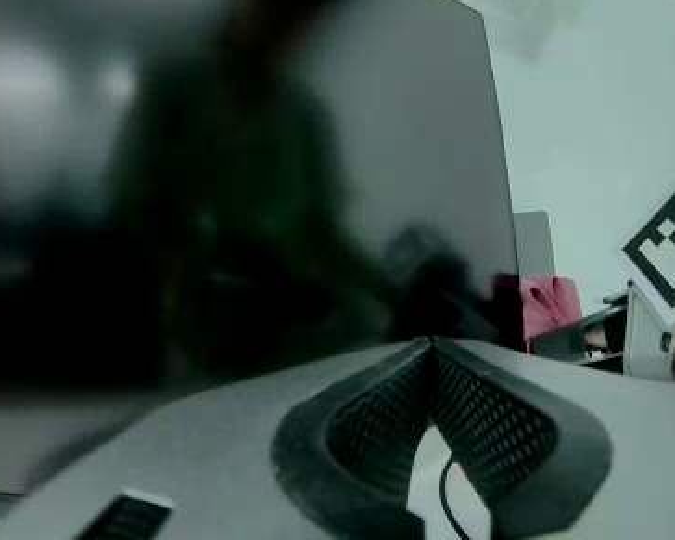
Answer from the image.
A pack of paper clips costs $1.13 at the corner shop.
### Which of the monitor located at [165, 151] or the point at [464, 108] is the shorter distance from the camera?
monitor located at [165, 151]

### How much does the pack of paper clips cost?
$1.13

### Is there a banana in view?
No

### Now find how far the point at [464, 108] is from the monitor located at [165, 151]. [cm]
19.6

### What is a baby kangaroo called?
A joey

### Between the point at [401, 359] and the point at [434, 108], how far is it? [cm]
15.5

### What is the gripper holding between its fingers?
Nothing

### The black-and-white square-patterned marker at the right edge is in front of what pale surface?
The wall

